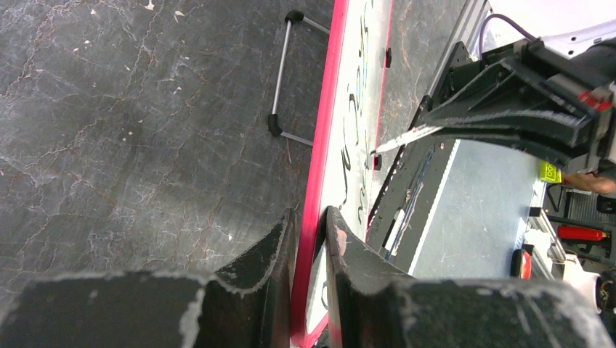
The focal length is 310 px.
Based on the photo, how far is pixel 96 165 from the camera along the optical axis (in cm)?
25.0

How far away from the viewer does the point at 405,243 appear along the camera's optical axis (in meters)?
0.489

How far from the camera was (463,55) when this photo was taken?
24.30 inches

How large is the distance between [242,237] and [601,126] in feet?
1.004

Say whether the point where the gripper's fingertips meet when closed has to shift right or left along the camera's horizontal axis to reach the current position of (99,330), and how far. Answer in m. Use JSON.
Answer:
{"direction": "left", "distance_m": 0.019}

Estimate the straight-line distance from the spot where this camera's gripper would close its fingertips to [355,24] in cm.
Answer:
9.7

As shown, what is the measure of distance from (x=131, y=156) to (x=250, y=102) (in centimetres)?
13.0

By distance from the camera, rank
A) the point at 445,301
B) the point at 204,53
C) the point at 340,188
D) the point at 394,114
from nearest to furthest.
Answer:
1. the point at 445,301
2. the point at 340,188
3. the point at 204,53
4. the point at 394,114

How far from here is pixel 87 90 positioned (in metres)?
0.248

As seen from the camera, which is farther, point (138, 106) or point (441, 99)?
point (441, 99)

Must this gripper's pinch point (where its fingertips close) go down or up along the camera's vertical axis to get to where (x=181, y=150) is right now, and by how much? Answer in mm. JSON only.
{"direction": "up", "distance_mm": 41}

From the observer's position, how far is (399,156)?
1.625 feet

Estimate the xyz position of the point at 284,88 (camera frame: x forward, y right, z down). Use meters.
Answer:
(0.365, -0.033, -0.101)

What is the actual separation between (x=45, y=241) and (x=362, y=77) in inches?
10.04

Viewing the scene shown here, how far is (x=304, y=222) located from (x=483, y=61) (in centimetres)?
55.3

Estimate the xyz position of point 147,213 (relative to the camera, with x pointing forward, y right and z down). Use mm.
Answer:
(271, -143, 34)

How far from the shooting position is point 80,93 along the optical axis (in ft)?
0.806

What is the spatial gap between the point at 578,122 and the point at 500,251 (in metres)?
0.590

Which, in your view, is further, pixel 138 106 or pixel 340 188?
pixel 138 106

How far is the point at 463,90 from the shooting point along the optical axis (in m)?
0.287

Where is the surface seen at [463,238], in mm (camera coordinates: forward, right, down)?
(603, 291, 122)

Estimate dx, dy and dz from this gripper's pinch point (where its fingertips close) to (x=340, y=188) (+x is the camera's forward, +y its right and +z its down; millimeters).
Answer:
(7, 16, -12)

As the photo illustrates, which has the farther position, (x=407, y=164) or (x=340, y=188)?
(x=407, y=164)

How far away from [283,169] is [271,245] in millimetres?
265

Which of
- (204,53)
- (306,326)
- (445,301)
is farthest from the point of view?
(204,53)

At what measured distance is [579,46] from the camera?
44.1 centimetres

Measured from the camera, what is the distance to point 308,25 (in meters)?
0.392
